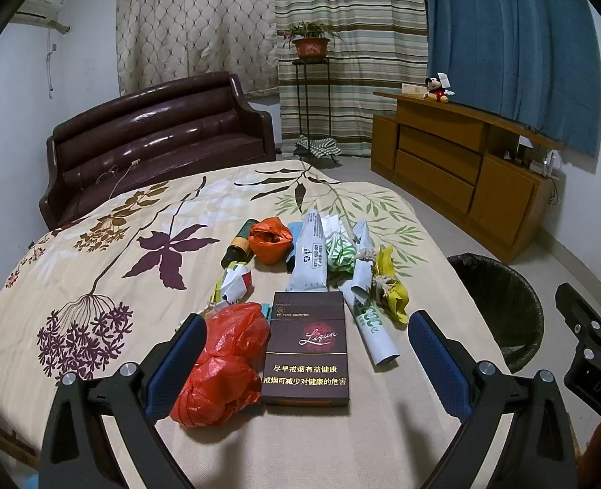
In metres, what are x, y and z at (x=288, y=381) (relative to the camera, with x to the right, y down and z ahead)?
(-0.008, 0.084, 0.137)

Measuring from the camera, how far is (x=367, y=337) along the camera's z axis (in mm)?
168

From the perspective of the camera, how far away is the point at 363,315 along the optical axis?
7.25 inches

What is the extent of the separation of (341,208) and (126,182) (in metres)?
1.63

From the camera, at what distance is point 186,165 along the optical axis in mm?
1515

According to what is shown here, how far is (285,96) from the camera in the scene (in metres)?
2.09

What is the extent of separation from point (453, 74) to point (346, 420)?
210.2 centimetres

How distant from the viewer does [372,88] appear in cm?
180.7

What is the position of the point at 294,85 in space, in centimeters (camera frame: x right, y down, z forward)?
(-6.1, -146.8, 197.4)

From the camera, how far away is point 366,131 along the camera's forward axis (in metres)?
2.08

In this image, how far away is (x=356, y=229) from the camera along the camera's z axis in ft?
0.86

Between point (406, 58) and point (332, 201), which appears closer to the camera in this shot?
point (332, 201)

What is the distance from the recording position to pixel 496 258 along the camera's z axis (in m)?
1.04

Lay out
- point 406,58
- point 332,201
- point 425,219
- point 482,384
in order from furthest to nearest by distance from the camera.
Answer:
point 406,58 > point 425,219 > point 332,201 > point 482,384

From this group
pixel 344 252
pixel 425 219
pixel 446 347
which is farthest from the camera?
pixel 425 219

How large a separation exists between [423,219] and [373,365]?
4.605ft

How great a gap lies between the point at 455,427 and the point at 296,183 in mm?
417

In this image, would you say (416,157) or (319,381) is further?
(416,157)

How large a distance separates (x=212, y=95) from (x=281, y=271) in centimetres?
227.3

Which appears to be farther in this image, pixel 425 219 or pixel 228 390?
pixel 425 219

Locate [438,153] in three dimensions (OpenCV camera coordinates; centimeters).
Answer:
(81.0, -54.4, 124.4)

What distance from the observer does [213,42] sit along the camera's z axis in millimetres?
1650

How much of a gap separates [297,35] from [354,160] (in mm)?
1274
